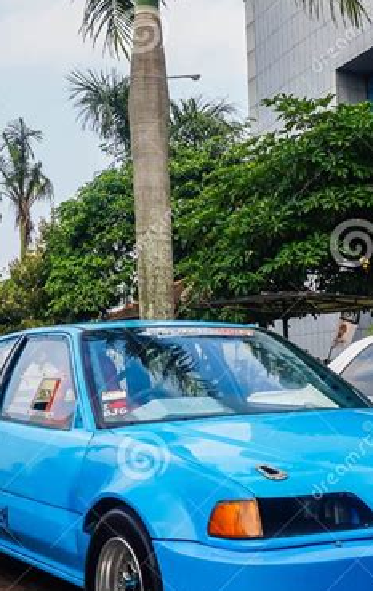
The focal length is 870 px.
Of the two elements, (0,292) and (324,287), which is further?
(0,292)

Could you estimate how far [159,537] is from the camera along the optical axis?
302 cm

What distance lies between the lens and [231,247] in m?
13.2

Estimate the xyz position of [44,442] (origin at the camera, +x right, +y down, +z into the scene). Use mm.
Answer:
(-675, 701, 4153)

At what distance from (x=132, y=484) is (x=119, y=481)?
0.35 feet

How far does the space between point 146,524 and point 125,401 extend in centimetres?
88

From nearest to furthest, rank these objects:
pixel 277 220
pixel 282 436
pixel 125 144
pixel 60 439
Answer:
pixel 282 436 < pixel 60 439 < pixel 277 220 < pixel 125 144

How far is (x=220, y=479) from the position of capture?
2.91m

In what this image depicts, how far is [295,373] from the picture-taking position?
14.3ft

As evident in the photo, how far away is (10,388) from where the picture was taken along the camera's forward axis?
16.4 ft

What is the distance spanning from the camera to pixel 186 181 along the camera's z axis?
26114 millimetres

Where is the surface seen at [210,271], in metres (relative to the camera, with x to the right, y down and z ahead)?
(0.38, -0.36, 13.57)

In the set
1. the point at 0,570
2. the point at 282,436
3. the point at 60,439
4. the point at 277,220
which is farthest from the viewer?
the point at 277,220

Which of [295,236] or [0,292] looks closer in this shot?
[295,236]

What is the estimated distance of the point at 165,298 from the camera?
910 cm

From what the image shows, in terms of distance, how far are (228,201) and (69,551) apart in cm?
1108

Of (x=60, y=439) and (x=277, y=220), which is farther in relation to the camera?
(x=277, y=220)

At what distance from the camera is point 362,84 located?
34.6 m

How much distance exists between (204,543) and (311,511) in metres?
0.38

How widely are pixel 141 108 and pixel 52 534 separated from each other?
20.2ft

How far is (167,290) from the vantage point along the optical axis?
9.10 metres

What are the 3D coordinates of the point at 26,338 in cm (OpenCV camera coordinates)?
(-92, 25, 511)

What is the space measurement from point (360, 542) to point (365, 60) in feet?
105
